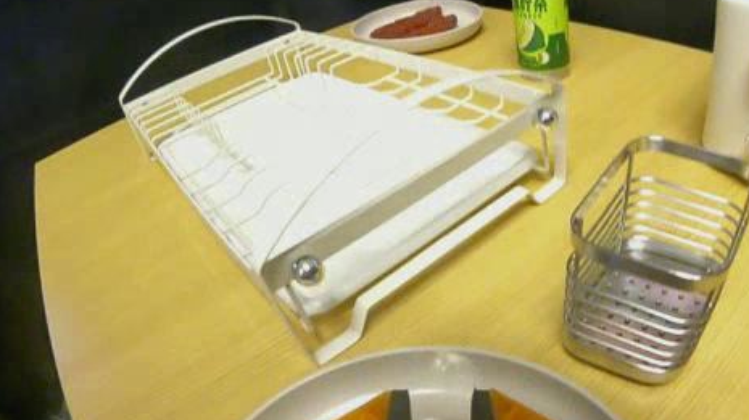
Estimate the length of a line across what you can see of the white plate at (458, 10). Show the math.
True size ≈ 19.8 cm
Opposite edges: (351, 32), (480, 20)
Size in the image = √((480 − 351)² + (32 − 20)²) = 130 px
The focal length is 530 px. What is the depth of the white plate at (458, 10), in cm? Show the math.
Depth = focal length × true size / size in the image = 530 × 19.8 / 130 = 80.7 cm
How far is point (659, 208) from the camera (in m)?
0.292
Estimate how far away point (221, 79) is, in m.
0.683
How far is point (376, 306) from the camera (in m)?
0.317
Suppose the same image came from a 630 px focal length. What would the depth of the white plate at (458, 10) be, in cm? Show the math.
Depth = focal length × true size / size in the image = 630 × 19.8 / 130 = 96.0 cm
